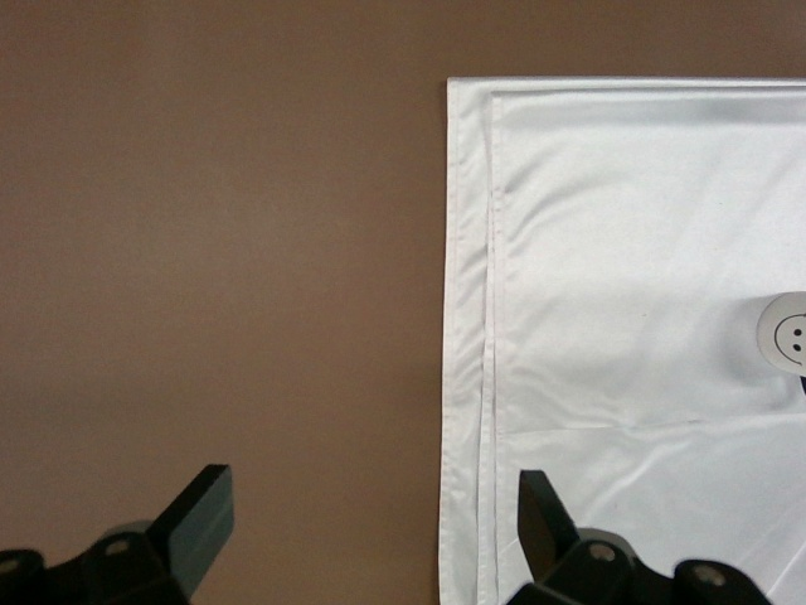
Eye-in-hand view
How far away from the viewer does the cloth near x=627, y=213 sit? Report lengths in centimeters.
50.8
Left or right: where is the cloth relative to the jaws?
right
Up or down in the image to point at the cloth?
up
